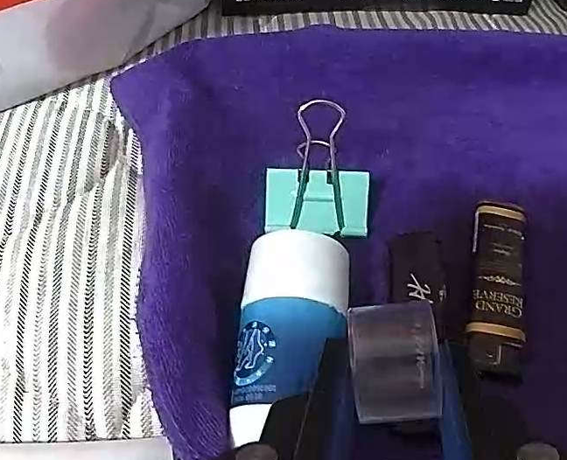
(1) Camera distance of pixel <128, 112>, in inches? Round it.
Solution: Around 9 inches.
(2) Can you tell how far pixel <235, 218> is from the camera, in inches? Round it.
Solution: Around 9 inches.
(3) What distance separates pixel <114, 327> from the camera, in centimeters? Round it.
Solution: Around 21 centimeters.
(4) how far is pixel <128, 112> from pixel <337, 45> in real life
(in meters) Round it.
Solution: Around 0.10 meters.
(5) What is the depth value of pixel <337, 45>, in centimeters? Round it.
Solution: Around 25 centimeters.
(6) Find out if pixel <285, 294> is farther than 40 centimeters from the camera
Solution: No.
